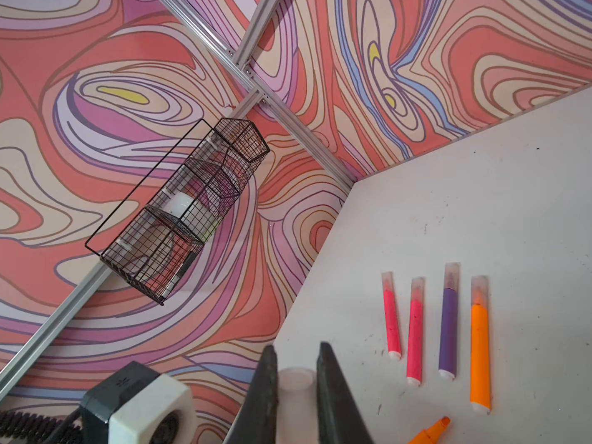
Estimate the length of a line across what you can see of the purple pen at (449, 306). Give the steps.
True size ≈ 13.5 cm
Edge pixels: (447, 378), (451, 263)
Size in pixels = √((451 − 447)² + (378 − 263)²) = 115 px
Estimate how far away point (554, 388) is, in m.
0.231
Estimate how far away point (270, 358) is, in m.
0.086
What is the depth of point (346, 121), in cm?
73.8
